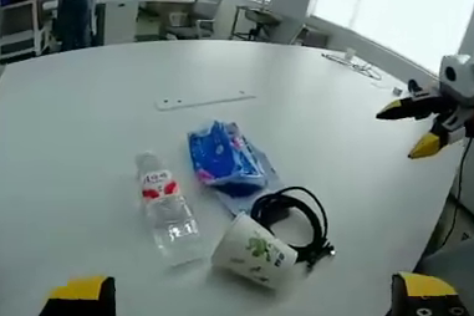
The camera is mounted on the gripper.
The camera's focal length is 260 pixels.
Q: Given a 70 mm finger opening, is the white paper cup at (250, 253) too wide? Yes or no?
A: No
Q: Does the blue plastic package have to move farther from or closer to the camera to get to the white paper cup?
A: Closer
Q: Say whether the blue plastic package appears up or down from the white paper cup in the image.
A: Up
